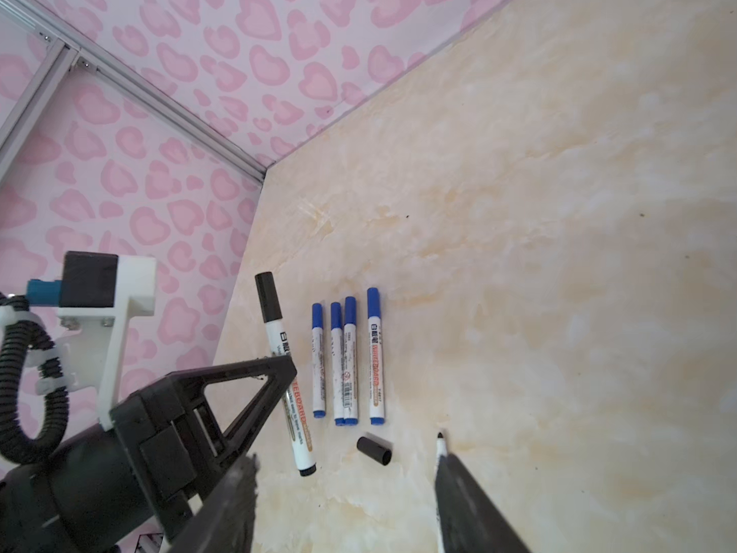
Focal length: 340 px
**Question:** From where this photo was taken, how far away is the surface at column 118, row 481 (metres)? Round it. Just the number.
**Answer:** 0.16

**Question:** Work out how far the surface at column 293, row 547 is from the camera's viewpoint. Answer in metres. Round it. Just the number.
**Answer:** 0.35

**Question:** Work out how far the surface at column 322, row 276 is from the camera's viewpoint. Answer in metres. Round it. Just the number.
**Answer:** 0.49

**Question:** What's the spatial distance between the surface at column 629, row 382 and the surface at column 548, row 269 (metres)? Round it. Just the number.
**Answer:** 0.09

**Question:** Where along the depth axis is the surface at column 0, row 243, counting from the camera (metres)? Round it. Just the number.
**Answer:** 0.49

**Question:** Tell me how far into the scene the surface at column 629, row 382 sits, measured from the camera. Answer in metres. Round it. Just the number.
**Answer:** 0.23

